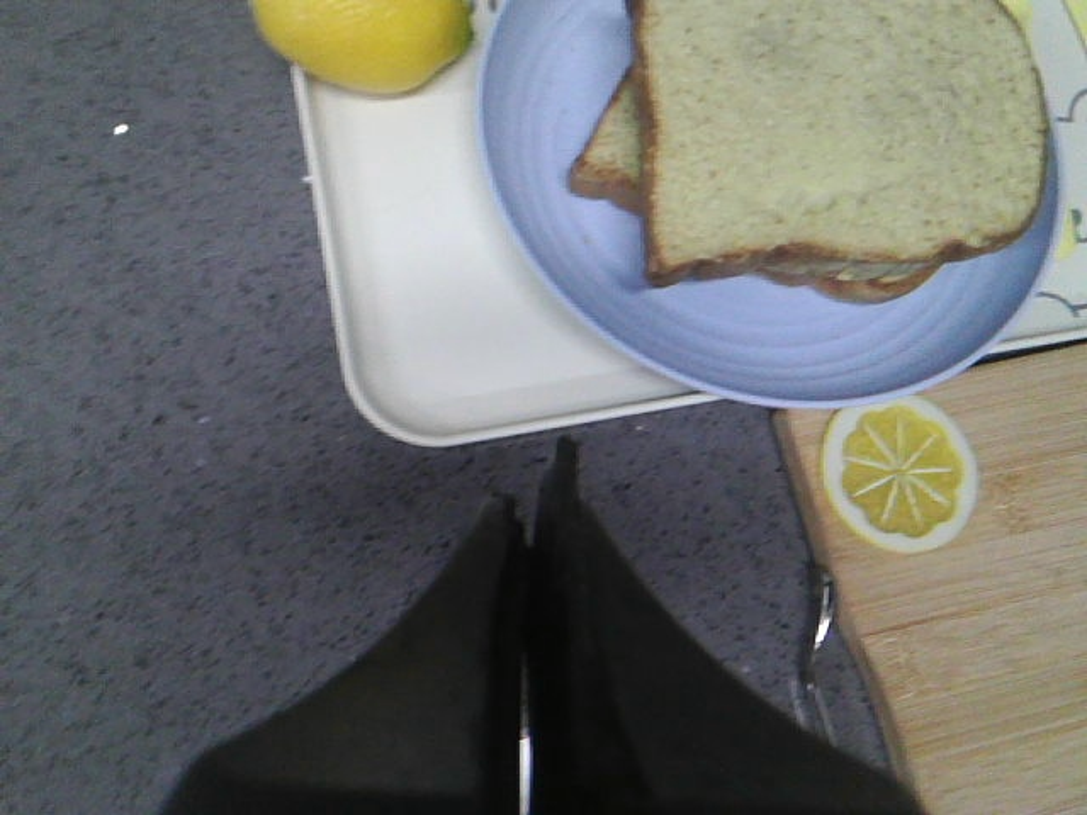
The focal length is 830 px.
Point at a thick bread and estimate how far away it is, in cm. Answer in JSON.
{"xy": [885, 123], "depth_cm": 28.5}
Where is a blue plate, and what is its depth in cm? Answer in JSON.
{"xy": [756, 340], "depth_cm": 32.3}
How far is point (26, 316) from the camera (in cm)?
30.9
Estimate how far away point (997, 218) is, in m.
0.283
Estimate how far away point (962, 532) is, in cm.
30.0
